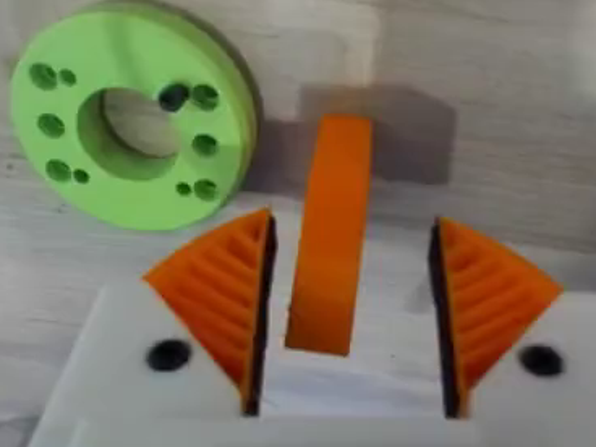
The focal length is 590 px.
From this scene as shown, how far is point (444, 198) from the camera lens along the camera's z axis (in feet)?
0.792

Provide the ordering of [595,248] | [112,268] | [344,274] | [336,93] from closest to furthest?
1. [344,274]
2. [336,93]
3. [595,248]
4. [112,268]

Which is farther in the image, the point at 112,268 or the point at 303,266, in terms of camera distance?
the point at 112,268

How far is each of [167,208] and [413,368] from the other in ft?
0.485

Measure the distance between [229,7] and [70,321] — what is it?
7.22 inches

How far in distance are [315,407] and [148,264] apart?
11.9 centimetres

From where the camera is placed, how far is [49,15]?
0.725 ft

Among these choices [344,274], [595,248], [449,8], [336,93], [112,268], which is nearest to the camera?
[344,274]

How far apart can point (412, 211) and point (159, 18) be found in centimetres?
12.3

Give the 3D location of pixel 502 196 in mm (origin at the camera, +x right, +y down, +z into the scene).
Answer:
(84, -11, 237)

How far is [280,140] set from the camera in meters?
0.237

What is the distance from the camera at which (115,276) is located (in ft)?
0.942

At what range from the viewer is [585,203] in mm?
234

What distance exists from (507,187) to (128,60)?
0.497 ft

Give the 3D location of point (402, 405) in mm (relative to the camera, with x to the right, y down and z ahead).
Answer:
(55, 96, 312)

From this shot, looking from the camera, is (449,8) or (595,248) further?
(595,248)

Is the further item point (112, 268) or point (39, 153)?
point (112, 268)

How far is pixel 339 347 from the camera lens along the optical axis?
0.566 feet

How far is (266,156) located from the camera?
0.241 m

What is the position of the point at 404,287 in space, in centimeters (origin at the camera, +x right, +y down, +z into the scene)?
(4.9, 2.9, 26.9)

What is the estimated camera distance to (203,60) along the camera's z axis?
202mm

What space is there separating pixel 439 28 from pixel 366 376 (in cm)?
17.9

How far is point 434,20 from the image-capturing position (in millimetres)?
203
